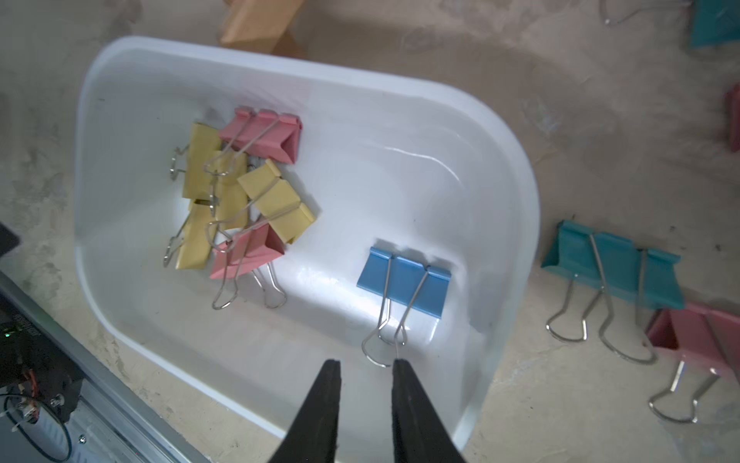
If someone pokes the right side of the teal clip at 612,264 from the camera's perspective, does it slide closer or farther with respect to the blue clip at 404,281?
Options: farther | closer
closer
Imagine showing someone this image flipped left-to-right; which object would they see farther left, the blue clip at 404,281 or the teal clip at 612,264?
Options: the blue clip | the teal clip
the teal clip
